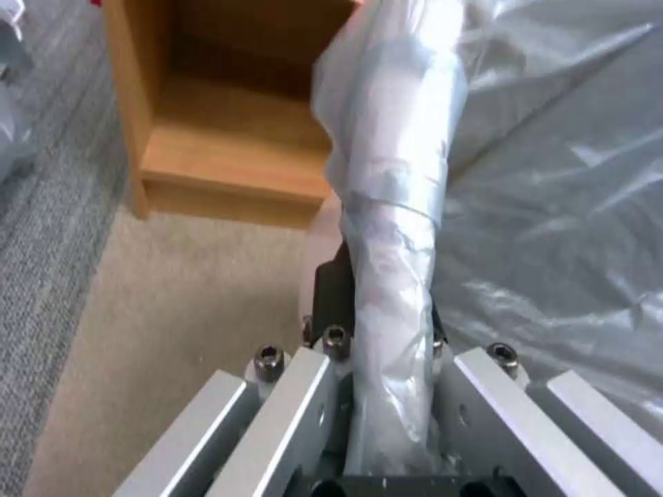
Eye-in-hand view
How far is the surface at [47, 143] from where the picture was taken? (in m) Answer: 0.496 meters.
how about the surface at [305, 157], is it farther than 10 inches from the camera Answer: Yes.
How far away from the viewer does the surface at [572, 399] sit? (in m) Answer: 0.076 meters.
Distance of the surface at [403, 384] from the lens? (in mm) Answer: 90 millimeters.
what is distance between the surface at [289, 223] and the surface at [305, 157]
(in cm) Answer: 8.4 centimeters.
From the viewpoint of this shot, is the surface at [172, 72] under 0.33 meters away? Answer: No.
